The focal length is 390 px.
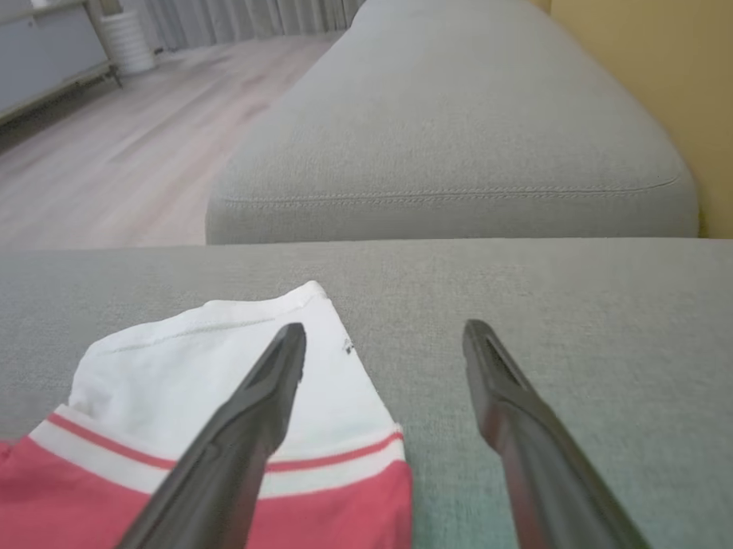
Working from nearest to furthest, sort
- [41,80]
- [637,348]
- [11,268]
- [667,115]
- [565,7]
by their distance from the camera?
[637,348] → [11,268] → [667,115] → [565,7] → [41,80]

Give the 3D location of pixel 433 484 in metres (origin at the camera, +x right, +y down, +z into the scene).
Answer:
(0.025, 0.078, 0.140)

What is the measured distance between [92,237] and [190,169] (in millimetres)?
406

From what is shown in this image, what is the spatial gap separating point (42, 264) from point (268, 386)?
13.61 inches

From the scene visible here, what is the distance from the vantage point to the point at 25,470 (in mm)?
150

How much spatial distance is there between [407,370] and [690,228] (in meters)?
0.375

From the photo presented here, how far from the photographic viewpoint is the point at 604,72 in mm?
580

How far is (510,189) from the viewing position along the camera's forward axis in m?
0.390

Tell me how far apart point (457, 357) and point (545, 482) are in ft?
0.403

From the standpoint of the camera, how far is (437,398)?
0.553 feet

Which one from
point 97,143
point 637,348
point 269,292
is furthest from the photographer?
point 97,143

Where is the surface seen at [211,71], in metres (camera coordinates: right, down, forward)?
(-0.962, -1.263, 2.549)

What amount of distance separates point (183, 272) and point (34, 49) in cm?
253.6

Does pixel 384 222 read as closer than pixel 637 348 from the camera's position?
No

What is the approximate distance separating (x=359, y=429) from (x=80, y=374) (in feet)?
0.440

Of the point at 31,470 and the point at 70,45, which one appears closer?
the point at 31,470

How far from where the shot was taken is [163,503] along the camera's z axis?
2.29 inches

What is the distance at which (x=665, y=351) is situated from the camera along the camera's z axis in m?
0.175

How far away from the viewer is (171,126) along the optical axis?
181.3cm

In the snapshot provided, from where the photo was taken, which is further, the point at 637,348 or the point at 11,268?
the point at 11,268

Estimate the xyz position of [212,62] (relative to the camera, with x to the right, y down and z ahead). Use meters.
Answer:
(-1.043, -1.437, 2.779)

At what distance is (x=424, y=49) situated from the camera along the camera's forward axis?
71.0cm

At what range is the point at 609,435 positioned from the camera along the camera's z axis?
146 mm
